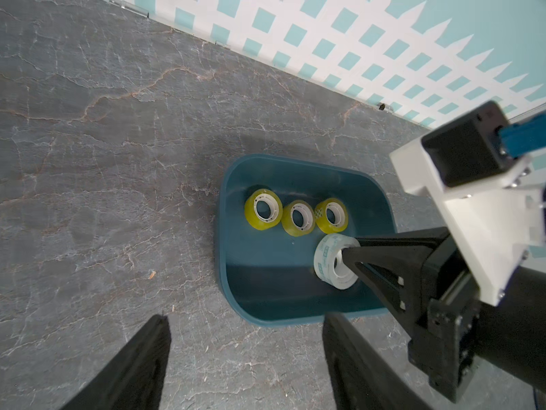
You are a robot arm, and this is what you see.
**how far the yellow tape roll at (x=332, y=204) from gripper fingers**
288mm.

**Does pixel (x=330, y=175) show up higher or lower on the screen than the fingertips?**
Higher.

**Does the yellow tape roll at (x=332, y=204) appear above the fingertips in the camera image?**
Yes.

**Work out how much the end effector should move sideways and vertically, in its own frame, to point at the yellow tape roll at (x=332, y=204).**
Right: 136mm / down: 74mm.

